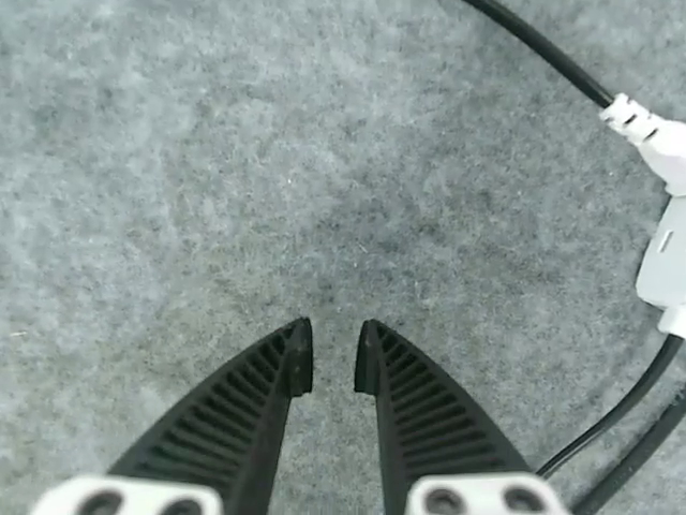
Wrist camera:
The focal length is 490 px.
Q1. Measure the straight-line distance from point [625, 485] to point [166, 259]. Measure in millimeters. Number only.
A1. 165

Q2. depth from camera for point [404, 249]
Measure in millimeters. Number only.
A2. 151

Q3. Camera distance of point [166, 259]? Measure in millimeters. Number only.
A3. 143

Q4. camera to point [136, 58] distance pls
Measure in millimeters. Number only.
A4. 139

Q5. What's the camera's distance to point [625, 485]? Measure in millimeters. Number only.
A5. 162

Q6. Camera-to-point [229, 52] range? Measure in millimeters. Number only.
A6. 142

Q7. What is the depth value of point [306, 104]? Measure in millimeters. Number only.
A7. 145

